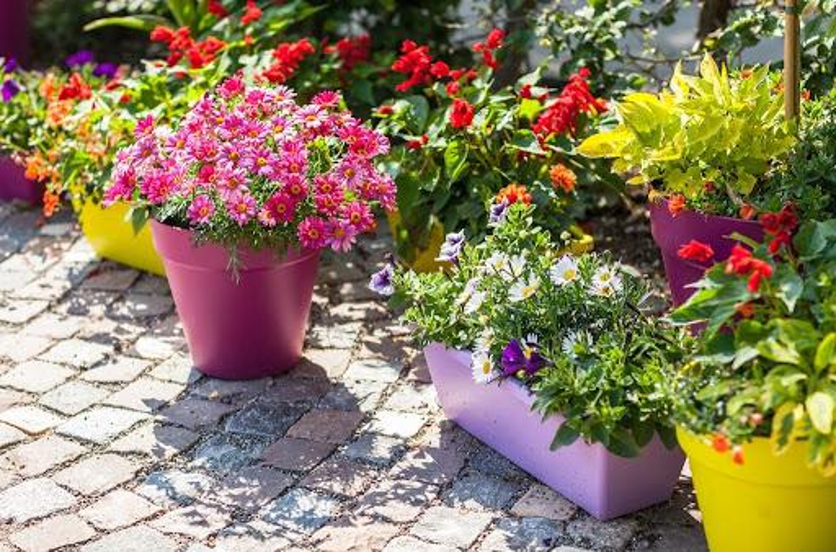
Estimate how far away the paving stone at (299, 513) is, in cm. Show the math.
Opposite edges: (259, 516), (338, 503)
Real span ~ 19.5 cm
Span in pixels = sqrt((338 - 259)**2 + (516 - 503)**2) = 80 px
Focal length ~ 1350 px
Depth = focal length * real span / span in pixels = 1350 * 19.5 / 80 = 329.1 cm
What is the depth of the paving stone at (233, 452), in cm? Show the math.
Opposite edges: (195, 448), (257, 457)
Real span ~ 16.5 cm
Span in pixels = sqrt((257 - 195)**2 + (457 - 448)**2) = 63 px
Depth = focal length * real span / span in pixels = 1350 * 16.5 / 63 = 353.6 cm
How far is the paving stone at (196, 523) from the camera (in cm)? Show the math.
Opposite edges: (160, 531), (228, 511)
Real span ~ 17.1 cm
Span in pixels = sqrt((228 - 160)**2 + (531 - 511)**2) = 71 px
Depth = focal length * real span / span in pixels = 1350 * 17.1 / 71 = 325.1 cm
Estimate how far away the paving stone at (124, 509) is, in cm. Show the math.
Opposite edges: (79, 514), (159, 507)
Real span ~ 19.6 cm
Span in pixels = sqrt((159 - 79)**2 + (514 - 507)**2) = 80 px
Depth = focal length * real span / span in pixels = 1350 * 19.6 / 80 = 330.8 cm
